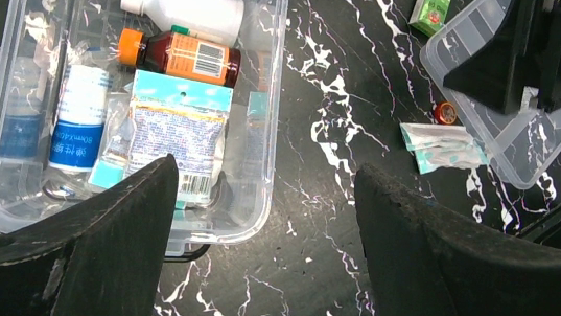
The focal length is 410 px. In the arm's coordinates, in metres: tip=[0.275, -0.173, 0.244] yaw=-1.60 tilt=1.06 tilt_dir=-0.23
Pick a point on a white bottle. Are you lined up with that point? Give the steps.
White bottle: at (203, 14)
Spot straight below the gripper: (185, 174)
Offset right in the picture ≈ 0.008 m
Offset up in the picture ≈ 0.132 m
Picture right, in the arm's axes = (cos(yaw), sin(yaw)) = (cos(-1.60), sin(-1.60)) = (-0.029, -1.000)
Picture up, in the arm's axes = (-sin(yaw), cos(yaw)) = (1.000, -0.029)
Move = offset right × picture right + offset up × picture up = 0.008 × (-0.029, -1.000) + 0.132 × (1.000, -0.029) = (0.132, -0.012) m
Goal = tip + move = (0.275, -0.173) + (0.132, -0.012) = (0.407, -0.185) m
Distance to move = √(0.132² + (-0.012)²) = 0.133 m
Lined up (within 0.02 m)? 0.133 ≥ 0.02, so no
